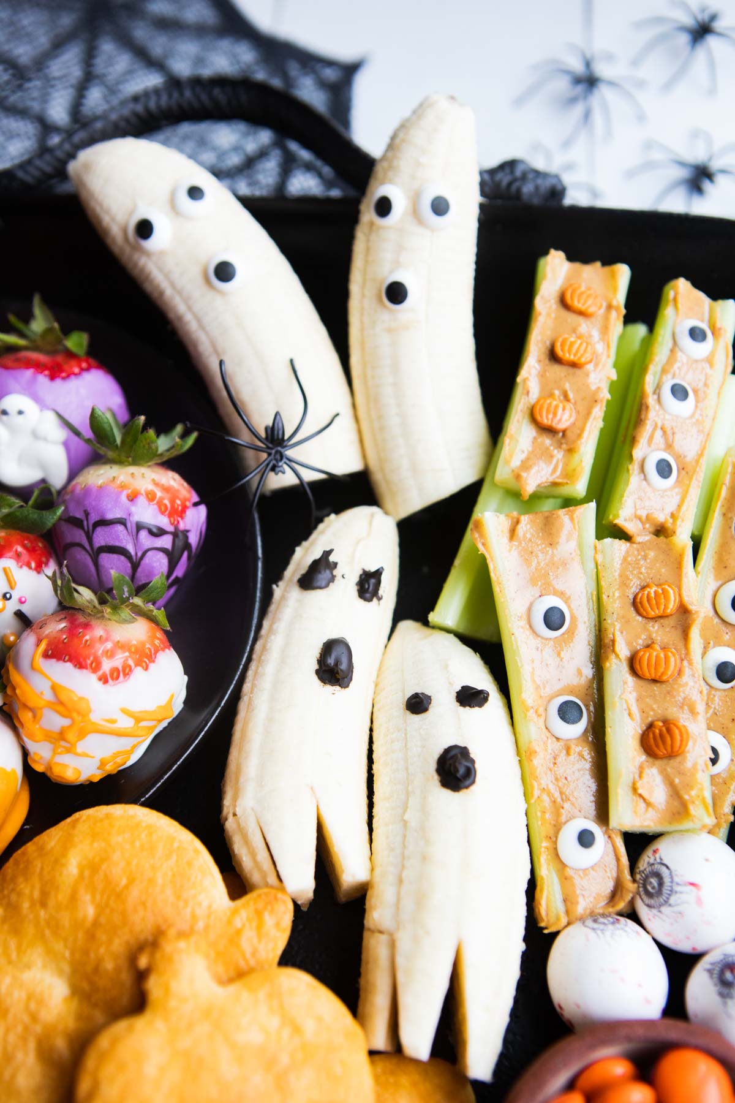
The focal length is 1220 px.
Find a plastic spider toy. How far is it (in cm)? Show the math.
Location: (274, 446)
Opposite edges: (220, 360), (315, 518)
Span in pixels = √((315 − 220)² + (518 − 360)²) = 184 px
Actual span ≈ 4.6 cm
Depth = focal length × actual span / span in pixels = 1220 × 4.6 / 184 = 30.5 cm
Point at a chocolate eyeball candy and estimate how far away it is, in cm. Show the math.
Location: (606, 973)
Opposite edges: (548, 963), (668, 981)
Span in pixels = √((668 − 548)² + (981 − 963)²) = 121 px
Actual span ≈ 2.6 cm
Depth = focal length × actual span / span in pixels = 1220 × 2.6 / 121 = 26.2 cm
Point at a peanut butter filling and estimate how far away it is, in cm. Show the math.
Location: (550, 678)
Opposite edges: (533, 513), (583, 917)
Span in pixels = √((583 − 533)² + (917 − 513)²) = 407 px
Actual span ≈ 9.5 cm
Depth = focal length × actual span / span in pixels = 1220 × 9.5 / 407 = 28.5 cm
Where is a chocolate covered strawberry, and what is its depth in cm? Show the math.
Location: (129, 508)
Opposite edges: (109, 590), (140, 418)
Span in pixels = √((140 − 109)² + (590 − 418)²) = 175 px
Actual span ≈ 4.1 cm
Depth = focal length × actual span / span in pixels = 1220 × 4.1 / 175 = 28.6 cm
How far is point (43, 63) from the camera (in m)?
0.403
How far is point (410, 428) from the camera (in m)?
0.312
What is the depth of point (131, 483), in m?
0.282
